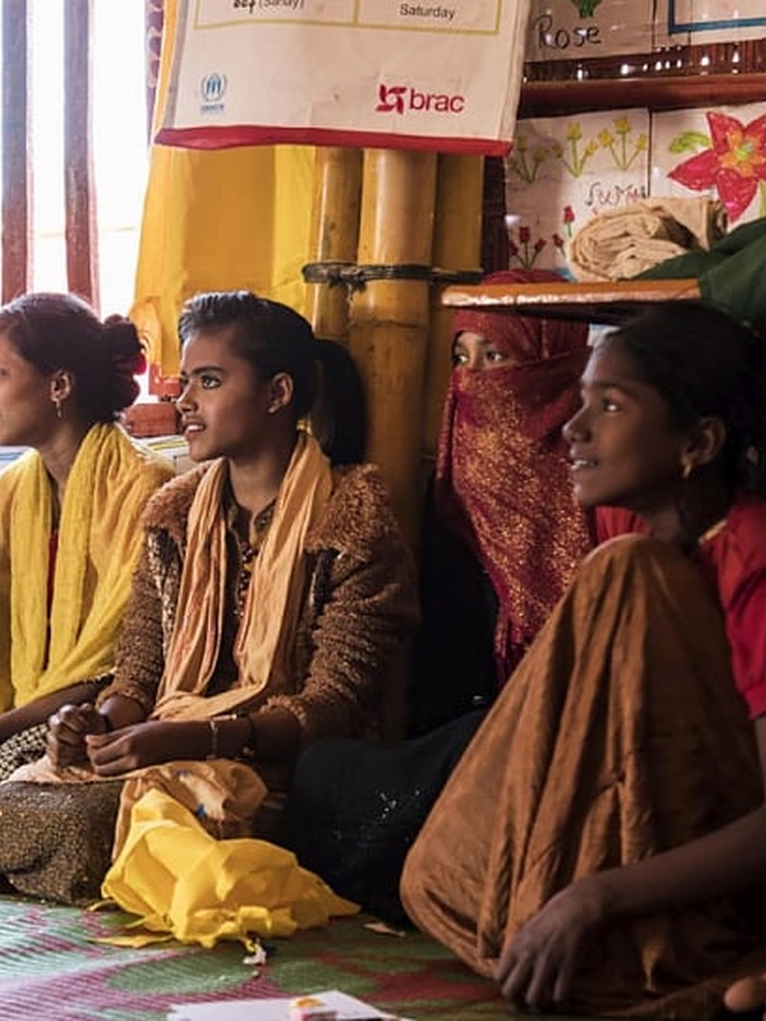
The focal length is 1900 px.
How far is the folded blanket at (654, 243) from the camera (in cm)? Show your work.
Opposite edges: (564, 266), (720, 204)
Real size ≈ 29.3 cm
Apparent size = √((720 − 564)² + (266 − 204)²) = 168 px
Distance = focal length × real size ÷ apparent size = 1900 × 29.3 ÷ 168 = 331.4 cm
